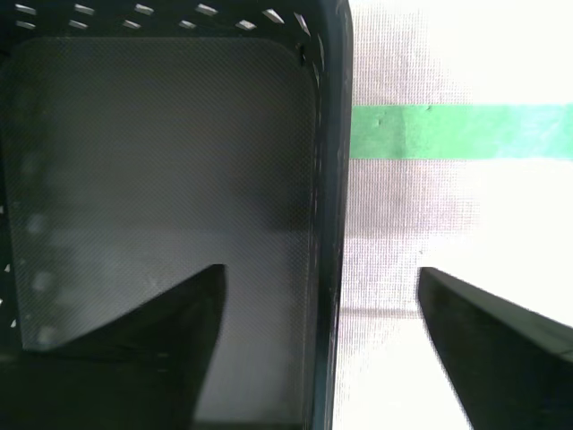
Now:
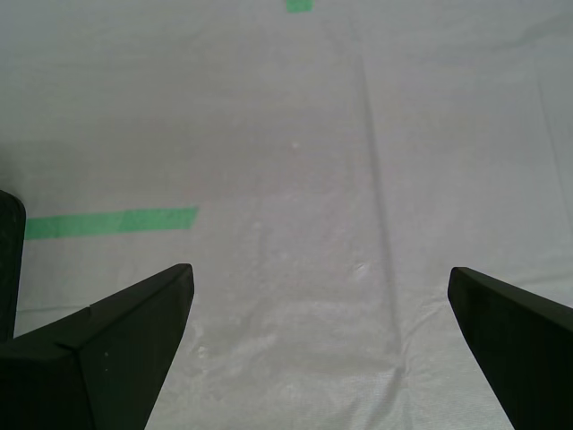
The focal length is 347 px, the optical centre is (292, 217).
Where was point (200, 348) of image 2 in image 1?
out of view
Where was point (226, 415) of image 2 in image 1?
out of view
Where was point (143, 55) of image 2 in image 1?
out of view
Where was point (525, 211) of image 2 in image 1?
out of view
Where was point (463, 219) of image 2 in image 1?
out of view
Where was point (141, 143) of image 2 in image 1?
out of view
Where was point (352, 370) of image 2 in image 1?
out of view
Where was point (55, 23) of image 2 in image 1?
out of view
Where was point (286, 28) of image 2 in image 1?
out of view
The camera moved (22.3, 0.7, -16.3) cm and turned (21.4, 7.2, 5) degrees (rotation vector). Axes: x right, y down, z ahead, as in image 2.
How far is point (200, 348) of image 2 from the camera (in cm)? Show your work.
Match in image 1: out of view, so can't triangulate
Estimated depth ~ 27.8 cm
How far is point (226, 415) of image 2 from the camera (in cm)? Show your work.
Match in image 1: out of view, so can't triangulate
Estimated depth ~ 26.8 cm
